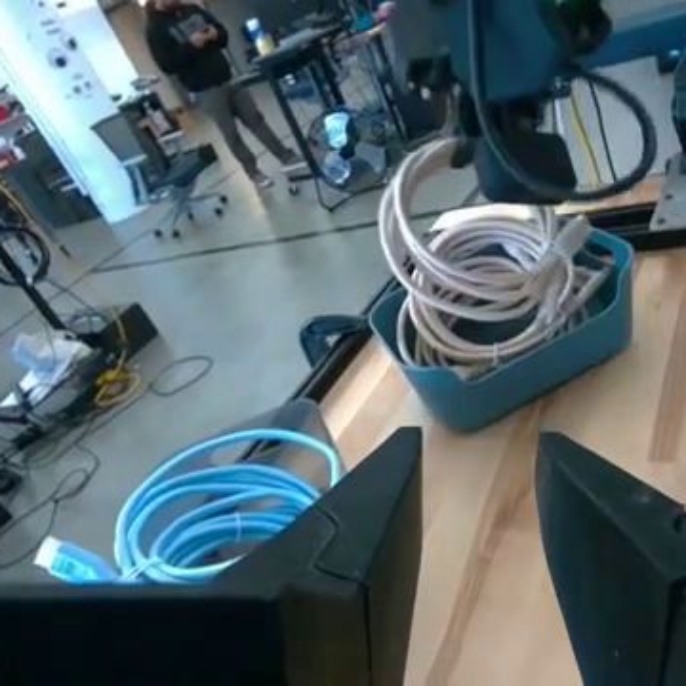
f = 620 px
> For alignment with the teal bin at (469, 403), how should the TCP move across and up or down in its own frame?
right by 0.9 inches, down by 5.5 inches
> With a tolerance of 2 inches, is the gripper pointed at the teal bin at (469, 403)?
no
